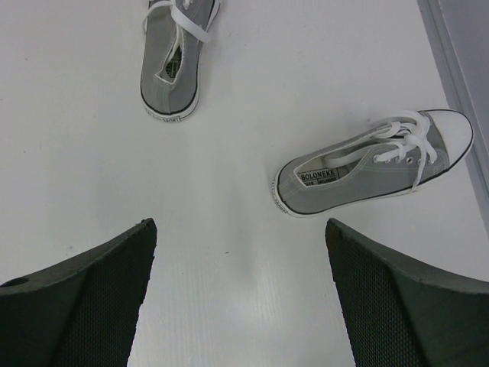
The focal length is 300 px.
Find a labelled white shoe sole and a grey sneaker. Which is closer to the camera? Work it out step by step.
Labelled white shoe sole: pixel (176, 118), depth ≈ 34.1 cm
Grey sneaker: pixel (409, 149), depth ≈ 30.1 cm
Comparison: 30.1 < 34.1
Answer: grey sneaker
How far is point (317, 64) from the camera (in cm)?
39.1
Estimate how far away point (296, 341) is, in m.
0.31
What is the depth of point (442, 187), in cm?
37.0
